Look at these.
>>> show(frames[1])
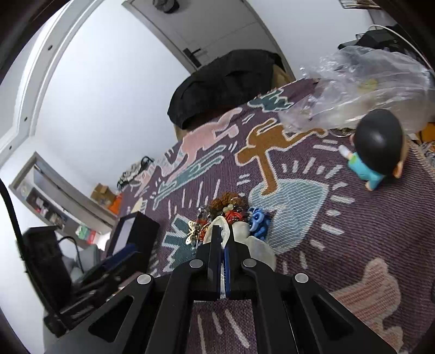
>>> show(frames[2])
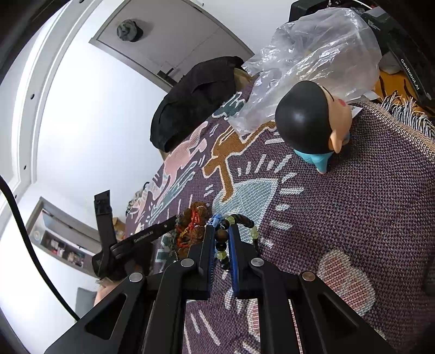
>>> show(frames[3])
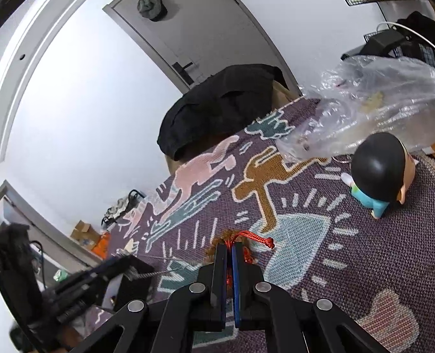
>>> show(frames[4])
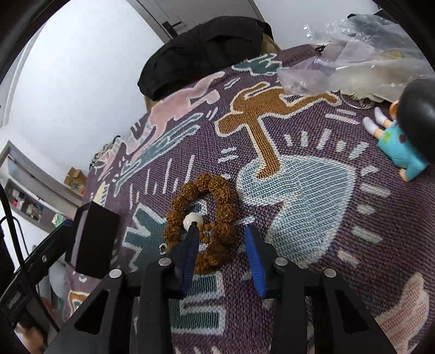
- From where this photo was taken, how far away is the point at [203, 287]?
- Roughly 12.8 cm.
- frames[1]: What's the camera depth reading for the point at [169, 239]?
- It's about 29.8 cm away.
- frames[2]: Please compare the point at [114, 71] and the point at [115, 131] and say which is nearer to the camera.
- the point at [114, 71]
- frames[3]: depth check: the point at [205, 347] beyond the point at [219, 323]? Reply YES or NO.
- YES
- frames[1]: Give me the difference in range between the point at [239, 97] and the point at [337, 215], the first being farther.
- 37.8 cm behind.
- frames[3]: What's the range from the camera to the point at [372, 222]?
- I'd estimate 15.9 cm.
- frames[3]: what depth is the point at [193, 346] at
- Estimated at 17.7 cm.
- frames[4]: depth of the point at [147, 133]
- It's about 37.0 cm away.
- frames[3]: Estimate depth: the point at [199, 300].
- It's 6.9 cm away.
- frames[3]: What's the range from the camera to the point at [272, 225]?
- Maybe 25.3 cm.
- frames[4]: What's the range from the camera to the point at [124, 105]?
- I'd estimate 138.9 cm.
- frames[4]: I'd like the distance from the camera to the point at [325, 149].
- Maybe 13.6 cm.
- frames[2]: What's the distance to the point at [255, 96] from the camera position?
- Depth: 18.3 cm.
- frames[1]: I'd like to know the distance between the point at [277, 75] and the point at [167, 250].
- About 62.0 cm apart.
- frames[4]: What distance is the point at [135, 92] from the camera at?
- 131.8 cm, roughly.
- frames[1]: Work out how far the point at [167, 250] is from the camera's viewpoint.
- Approximately 28.4 cm.
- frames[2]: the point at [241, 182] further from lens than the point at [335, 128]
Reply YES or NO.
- YES
